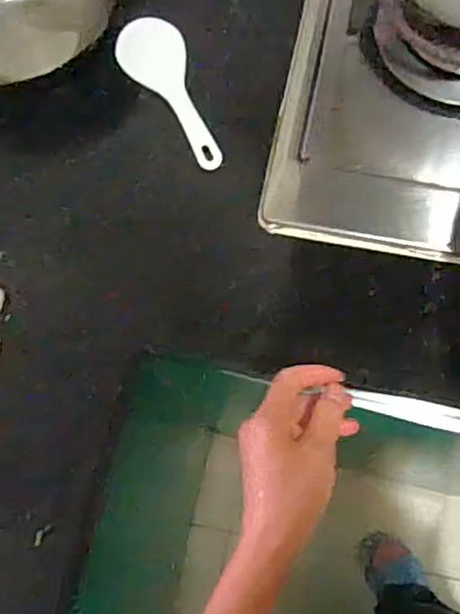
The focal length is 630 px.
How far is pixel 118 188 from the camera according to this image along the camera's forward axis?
608 mm

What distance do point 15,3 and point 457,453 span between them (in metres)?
1.02

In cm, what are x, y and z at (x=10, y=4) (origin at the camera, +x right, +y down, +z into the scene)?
(-21.8, -30.2, 62.7)

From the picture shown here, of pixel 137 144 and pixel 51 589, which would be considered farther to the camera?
pixel 137 144

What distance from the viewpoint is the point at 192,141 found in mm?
582

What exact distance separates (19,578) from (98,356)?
187mm

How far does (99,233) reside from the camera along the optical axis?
0.60m

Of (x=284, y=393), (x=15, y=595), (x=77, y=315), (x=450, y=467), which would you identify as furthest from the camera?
(x=450, y=467)

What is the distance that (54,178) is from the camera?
1.925 ft

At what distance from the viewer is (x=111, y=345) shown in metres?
0.60

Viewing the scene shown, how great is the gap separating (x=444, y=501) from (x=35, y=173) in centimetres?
95.1

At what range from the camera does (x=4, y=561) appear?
517 mm

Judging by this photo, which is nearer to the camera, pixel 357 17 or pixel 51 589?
pixel 51 589

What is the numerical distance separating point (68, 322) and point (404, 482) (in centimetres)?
83.8

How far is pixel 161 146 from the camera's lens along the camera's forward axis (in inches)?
24.39

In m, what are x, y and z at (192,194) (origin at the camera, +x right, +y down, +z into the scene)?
(-0.037, -0.113, 0.630)

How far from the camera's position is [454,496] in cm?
116.3

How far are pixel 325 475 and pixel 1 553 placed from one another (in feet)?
0.95

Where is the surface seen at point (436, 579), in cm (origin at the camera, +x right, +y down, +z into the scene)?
(36.7, 47.9, 112.1)

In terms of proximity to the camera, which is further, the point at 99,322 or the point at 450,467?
the point at 450,467

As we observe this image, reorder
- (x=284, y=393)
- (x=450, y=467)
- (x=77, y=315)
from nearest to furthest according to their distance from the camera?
1. (x=284, y=393)
2. (x=77, y=315)
3. (x=450, y=467)

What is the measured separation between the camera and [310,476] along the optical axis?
374 mm

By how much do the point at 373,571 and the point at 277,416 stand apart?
86.3 centimetres
